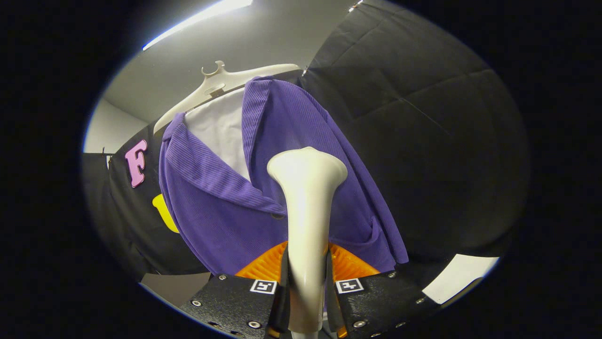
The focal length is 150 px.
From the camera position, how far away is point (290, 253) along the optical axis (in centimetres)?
11.0

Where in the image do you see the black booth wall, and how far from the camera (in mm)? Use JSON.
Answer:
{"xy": [423, 141], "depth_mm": 456}

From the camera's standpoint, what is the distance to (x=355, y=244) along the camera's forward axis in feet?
0.673

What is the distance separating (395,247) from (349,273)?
0.222 m

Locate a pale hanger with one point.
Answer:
[221,84]

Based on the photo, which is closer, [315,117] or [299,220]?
[299,220]

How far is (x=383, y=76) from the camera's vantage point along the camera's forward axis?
1.522ft

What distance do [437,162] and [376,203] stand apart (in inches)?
17.73

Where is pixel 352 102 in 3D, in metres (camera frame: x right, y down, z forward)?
(0.245, -0.439, 0.700)

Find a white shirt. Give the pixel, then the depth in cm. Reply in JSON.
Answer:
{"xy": [225, 132], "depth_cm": 22.0}

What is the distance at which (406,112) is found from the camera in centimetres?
47.1

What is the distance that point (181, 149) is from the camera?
18.1cm

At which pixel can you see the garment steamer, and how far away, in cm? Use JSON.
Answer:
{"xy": [308, 221], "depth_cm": 11.8}

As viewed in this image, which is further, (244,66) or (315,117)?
(244,66)

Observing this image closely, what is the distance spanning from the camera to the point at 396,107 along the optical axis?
50.1cm

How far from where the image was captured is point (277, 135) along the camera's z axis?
0.217 m

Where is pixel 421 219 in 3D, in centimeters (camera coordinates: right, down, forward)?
(55.1, 24.0, 55.6)

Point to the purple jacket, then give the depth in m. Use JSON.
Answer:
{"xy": [221, 216], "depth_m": 0.199}

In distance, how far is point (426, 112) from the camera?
388mm

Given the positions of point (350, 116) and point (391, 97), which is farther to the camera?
point (350, 116)

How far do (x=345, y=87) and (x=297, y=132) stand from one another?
0.702 m

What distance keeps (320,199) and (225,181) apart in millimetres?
136
